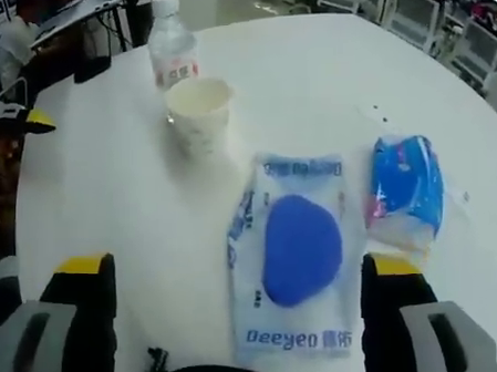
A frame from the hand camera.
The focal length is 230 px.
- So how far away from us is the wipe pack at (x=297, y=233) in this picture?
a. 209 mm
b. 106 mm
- a
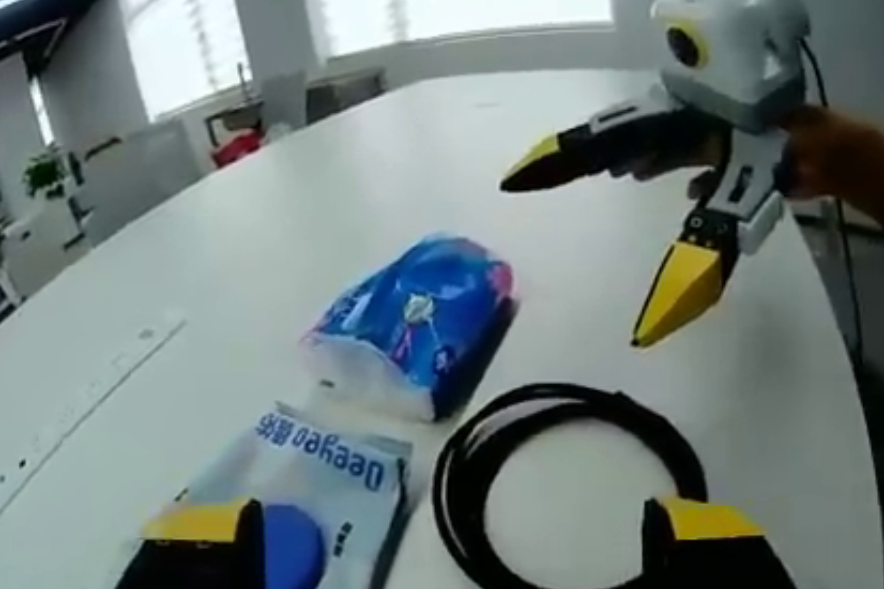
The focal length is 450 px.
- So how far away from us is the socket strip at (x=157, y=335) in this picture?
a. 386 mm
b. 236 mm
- a
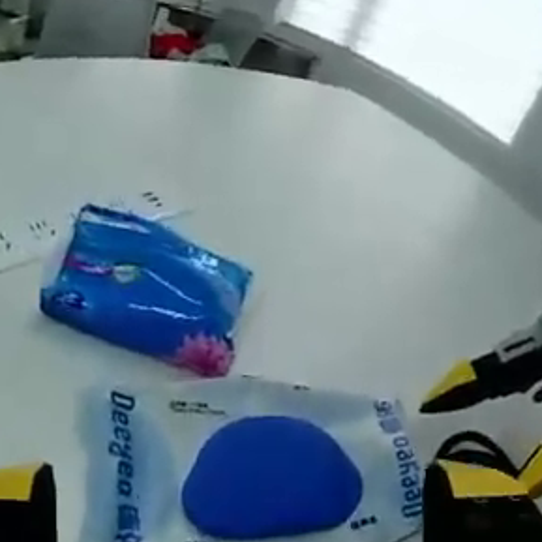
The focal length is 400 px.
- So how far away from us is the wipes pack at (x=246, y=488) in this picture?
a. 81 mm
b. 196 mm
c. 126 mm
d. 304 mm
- b
